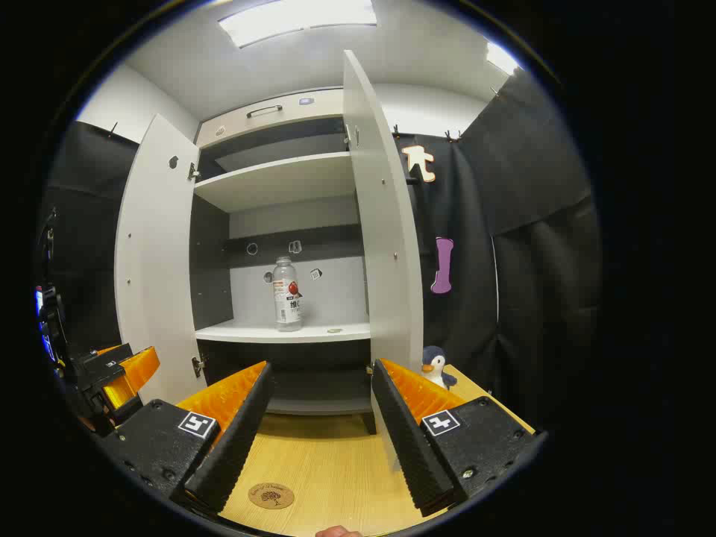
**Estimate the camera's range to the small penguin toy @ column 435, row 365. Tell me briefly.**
Around 50.7 centimeters.

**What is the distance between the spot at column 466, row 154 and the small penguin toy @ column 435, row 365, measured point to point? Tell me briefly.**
They're about 131.4 centimeters apart.

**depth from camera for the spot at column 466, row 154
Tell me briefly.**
I'd say 105.9 centimeters.

